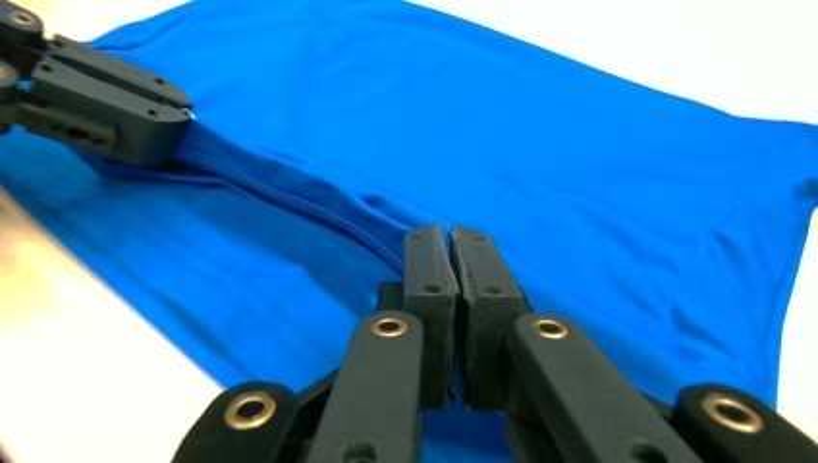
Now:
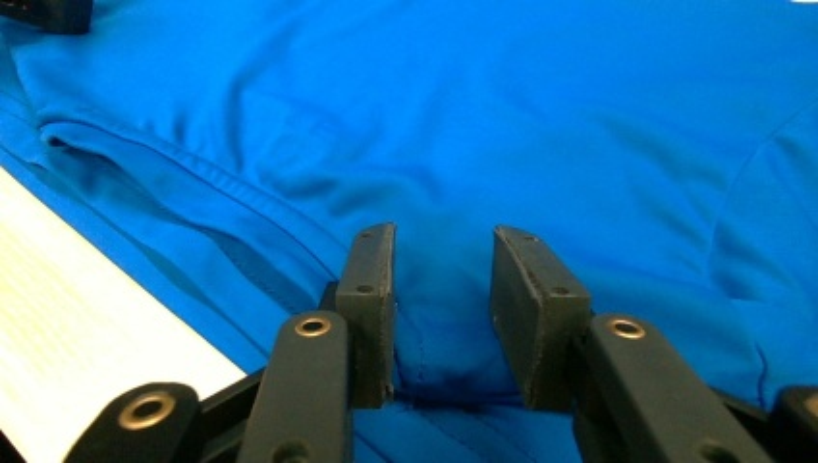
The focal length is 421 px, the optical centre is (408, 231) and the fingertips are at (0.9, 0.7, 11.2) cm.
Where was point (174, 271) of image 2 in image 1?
[194, 322]
